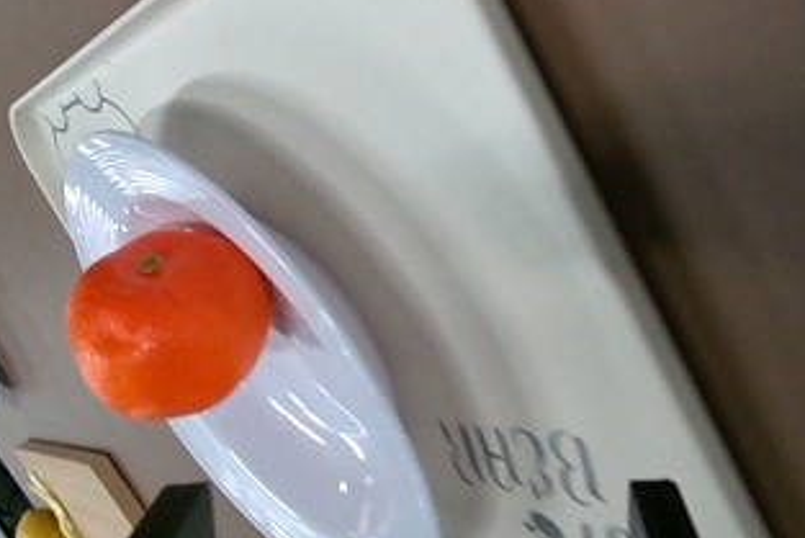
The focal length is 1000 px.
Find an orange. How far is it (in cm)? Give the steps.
Pixel: (168, 315)
Edges: (126, 245), (215, 401)
Span in pixels = √((215 - 126)² + (401 - 245)²) = 180 px
Actual span ≈ 6.8 cm
Distance = focal length · actual span / span in pixels = 1000 · 6.8 / 180 = 37.8 cm
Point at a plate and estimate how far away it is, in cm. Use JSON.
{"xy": [307, 446], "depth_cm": 43.6}
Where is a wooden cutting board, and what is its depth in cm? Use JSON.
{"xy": [83, 477], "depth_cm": 86.0}
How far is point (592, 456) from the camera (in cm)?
30.7
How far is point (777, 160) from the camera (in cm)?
21.2
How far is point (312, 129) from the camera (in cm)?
32.7
